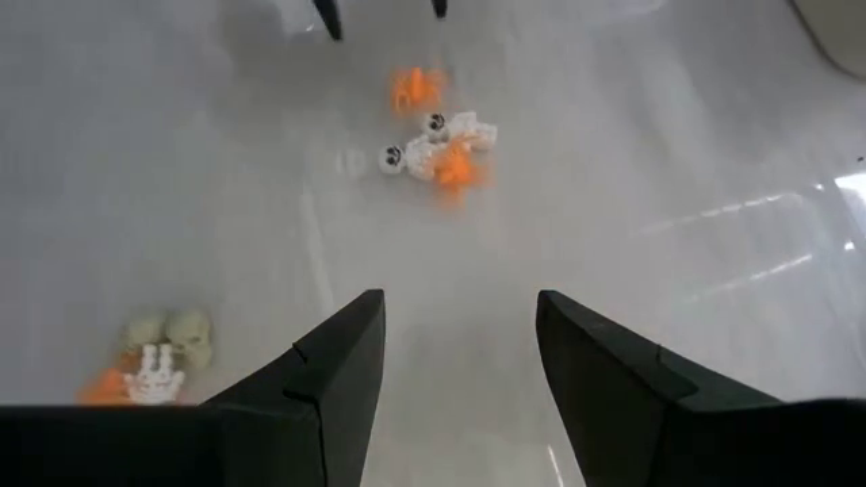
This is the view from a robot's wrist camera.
In the hand cam, gripper up or down to aim squarely at the orange spider located at (416, 88)?
Up
How much does the wrist need to advance for the fingertips to be even with the orange spider located at (416, 88) in inches?
5.2 inches
I need to line up with the orange spider located at (416, 88). How far sideways in inches?
0.7 inches left
